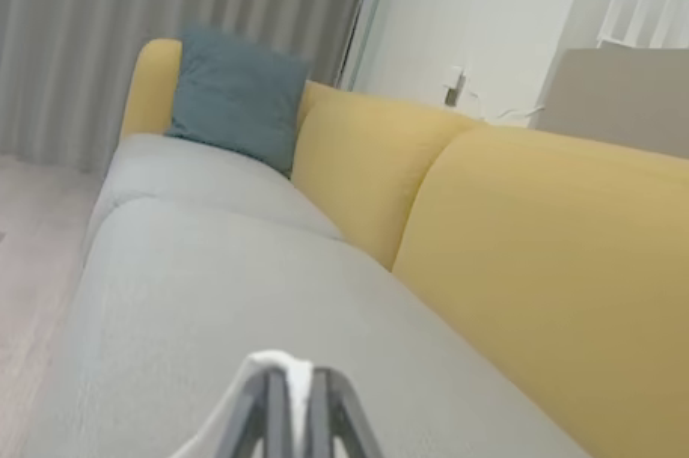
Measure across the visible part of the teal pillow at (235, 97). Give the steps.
True size ≈ 42.9 cm
Edges: (178, 78), (295, 117)
Apparent size = √((295 - 178)² + (117 - 78)²) = 123 px
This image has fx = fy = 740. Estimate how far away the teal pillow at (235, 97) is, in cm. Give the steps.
Depth = focal length × true size / apparent size = 740 × 42.9 / 123 = 258.1 cm
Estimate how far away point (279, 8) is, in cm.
339.6
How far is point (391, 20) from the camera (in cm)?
296.8
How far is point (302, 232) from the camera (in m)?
1.429
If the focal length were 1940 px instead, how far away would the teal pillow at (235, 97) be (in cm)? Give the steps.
Depth = focal length × true size / apparent size = 1940 × 42.9 / 123 = 676.6 cm
